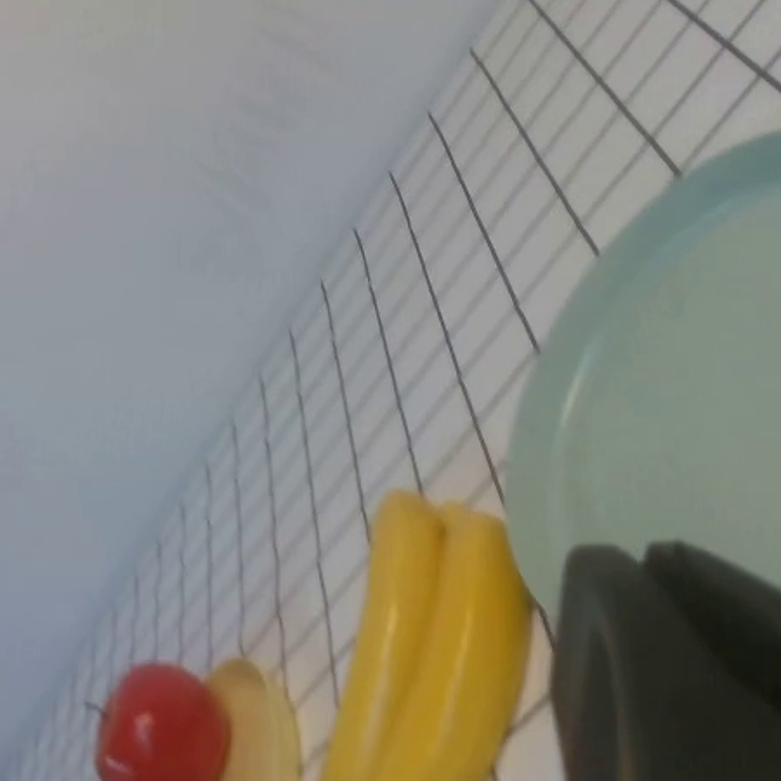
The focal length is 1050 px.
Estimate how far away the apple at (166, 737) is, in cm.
60.5
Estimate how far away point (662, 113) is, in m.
0.499
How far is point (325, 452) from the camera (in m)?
0.706
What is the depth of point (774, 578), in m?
0.327
